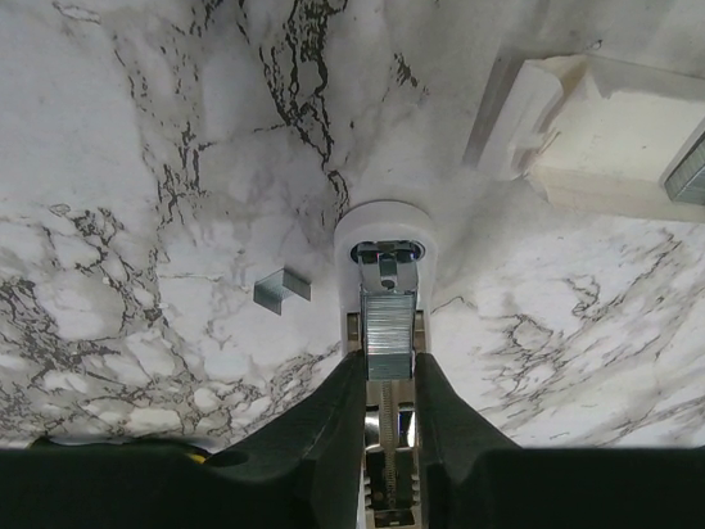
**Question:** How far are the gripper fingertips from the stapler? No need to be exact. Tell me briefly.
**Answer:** My estimate: 4 centimeters.

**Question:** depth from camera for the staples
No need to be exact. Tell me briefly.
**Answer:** 14 centimeters.

